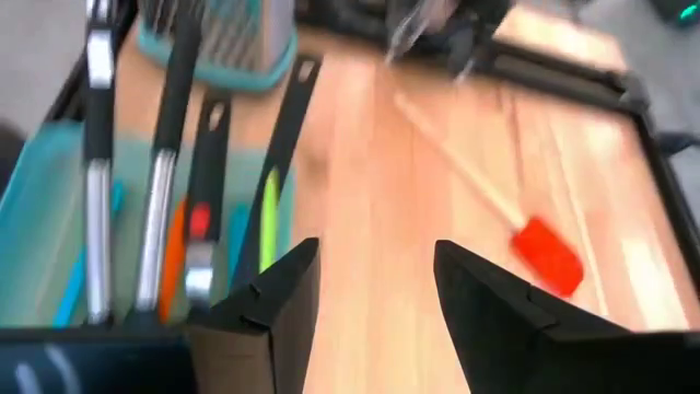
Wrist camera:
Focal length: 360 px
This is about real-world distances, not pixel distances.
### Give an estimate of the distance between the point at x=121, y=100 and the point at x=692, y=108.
approx. 124.9 inches

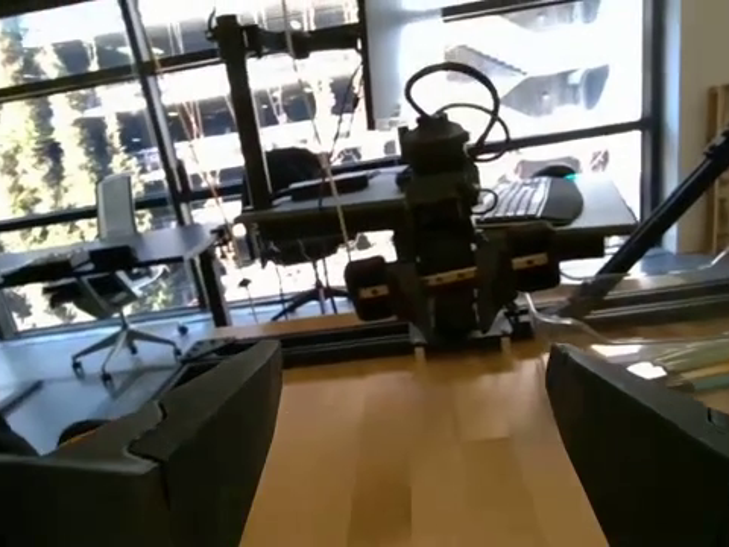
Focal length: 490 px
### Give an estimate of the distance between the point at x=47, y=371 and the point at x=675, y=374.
approx. 134.8 inches

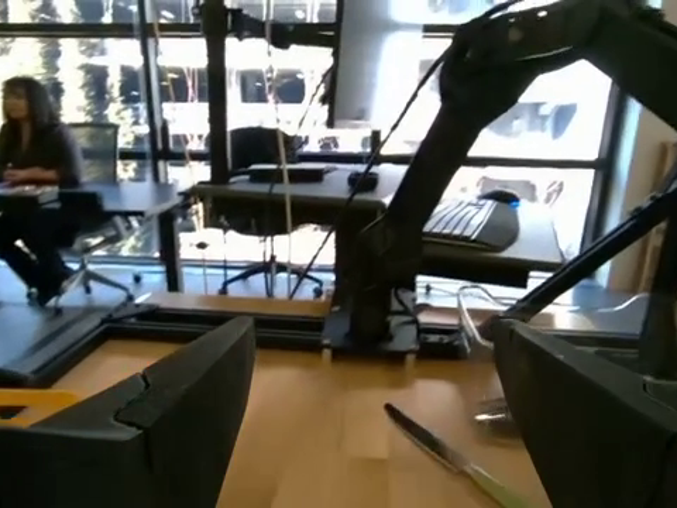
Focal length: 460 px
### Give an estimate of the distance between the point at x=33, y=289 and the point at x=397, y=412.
approx. 116.0 inches

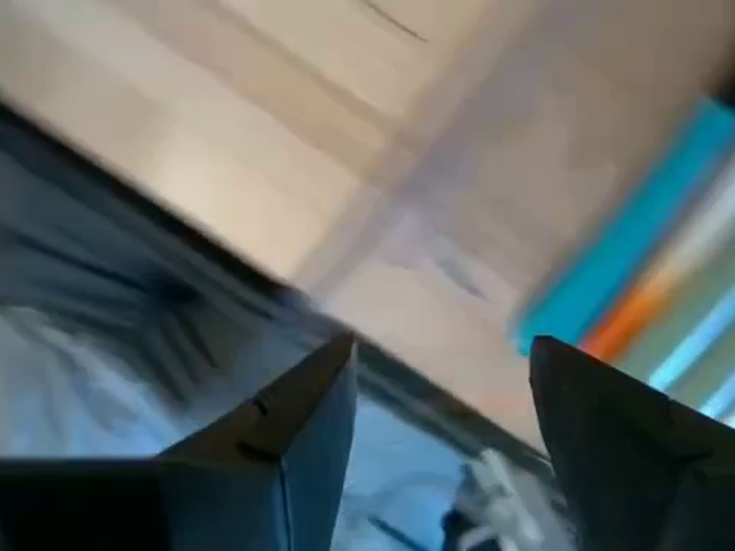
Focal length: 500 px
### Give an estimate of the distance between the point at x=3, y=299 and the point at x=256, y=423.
approx. 13.0 inches

